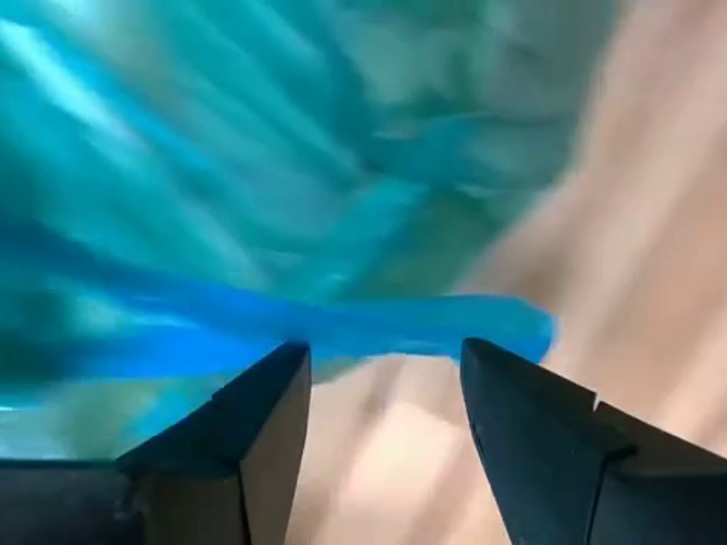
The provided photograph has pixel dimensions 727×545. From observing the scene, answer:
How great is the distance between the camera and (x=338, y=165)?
0.634ft

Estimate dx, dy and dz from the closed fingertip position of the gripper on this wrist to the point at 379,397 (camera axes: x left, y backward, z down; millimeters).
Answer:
(-2, -90, 31)

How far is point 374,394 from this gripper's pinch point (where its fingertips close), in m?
0.095

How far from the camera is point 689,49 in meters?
0.169

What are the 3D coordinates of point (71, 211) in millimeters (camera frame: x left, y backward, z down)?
(126, -203, -26)

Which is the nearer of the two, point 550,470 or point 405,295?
point 550,470

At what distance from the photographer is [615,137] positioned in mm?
176

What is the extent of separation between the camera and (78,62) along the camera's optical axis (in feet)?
0.641

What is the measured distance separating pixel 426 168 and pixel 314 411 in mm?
109

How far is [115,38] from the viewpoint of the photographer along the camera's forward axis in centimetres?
19.4

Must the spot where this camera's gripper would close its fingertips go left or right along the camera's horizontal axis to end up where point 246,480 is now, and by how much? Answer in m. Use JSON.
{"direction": "left", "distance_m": 0.019}

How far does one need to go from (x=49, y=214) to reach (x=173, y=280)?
62mm

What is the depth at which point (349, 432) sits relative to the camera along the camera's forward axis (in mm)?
203

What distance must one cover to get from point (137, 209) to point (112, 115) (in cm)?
4.0

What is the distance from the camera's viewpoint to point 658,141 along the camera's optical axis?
0.174 meters

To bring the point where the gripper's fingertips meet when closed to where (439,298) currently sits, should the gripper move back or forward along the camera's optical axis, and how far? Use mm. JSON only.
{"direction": "forward", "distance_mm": 82}

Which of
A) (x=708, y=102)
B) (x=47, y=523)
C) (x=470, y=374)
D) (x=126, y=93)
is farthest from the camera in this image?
(x=126, y=93)

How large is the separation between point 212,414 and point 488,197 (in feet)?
0.469

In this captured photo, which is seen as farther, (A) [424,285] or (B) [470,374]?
(A) [424,285]

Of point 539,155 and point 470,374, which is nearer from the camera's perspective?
point 470,374

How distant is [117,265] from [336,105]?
0.376ft

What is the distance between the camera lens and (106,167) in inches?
7.90

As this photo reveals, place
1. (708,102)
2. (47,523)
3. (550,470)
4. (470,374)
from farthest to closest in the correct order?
(708,102), (470,374), (550,470), (47,523)

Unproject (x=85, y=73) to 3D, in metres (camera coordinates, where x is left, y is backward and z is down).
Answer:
(0.115, -0.196, -0.083)

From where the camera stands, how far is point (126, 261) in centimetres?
20.4

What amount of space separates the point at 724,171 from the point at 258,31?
17.5 cm

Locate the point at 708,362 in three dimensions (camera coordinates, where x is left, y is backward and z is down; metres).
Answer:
(-0.121, -0.178, 0.032)
